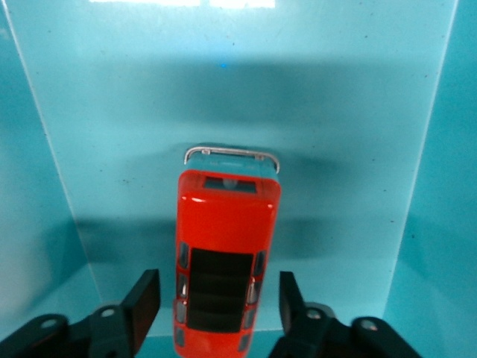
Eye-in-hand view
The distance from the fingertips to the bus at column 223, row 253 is 0.043 m.
